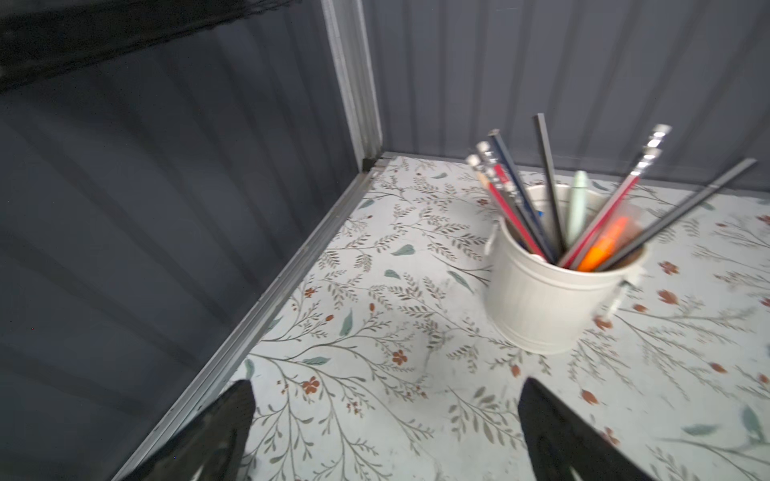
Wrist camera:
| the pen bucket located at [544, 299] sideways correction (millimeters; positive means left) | -120 |
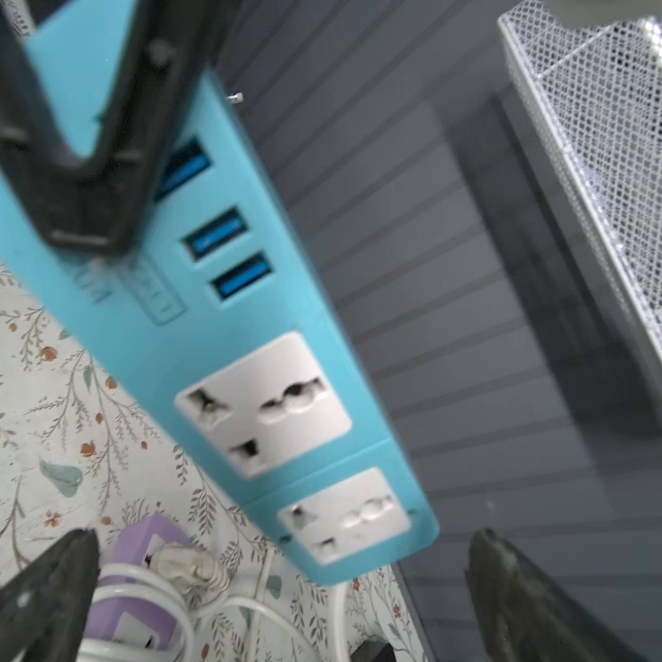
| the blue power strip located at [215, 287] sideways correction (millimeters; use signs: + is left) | 15 |
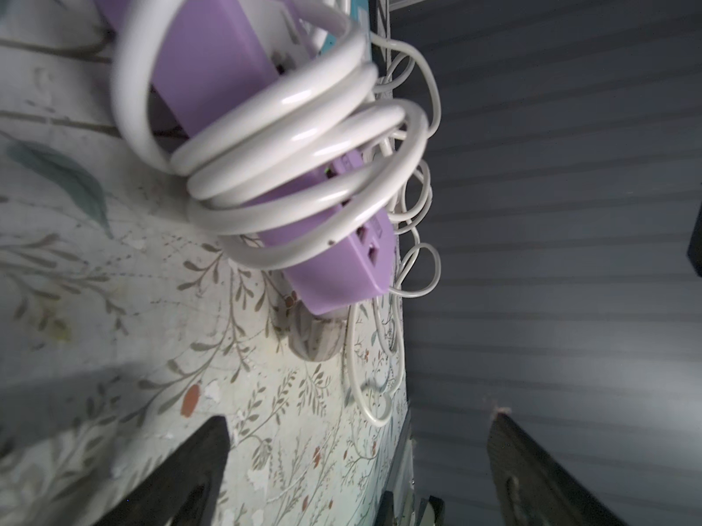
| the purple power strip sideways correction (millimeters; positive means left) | 36 |
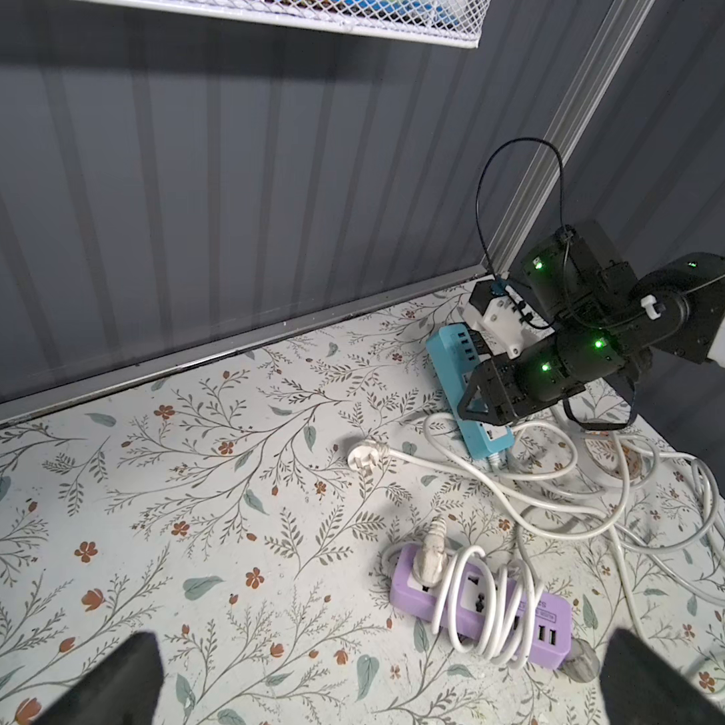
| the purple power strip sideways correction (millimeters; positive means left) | -30 |
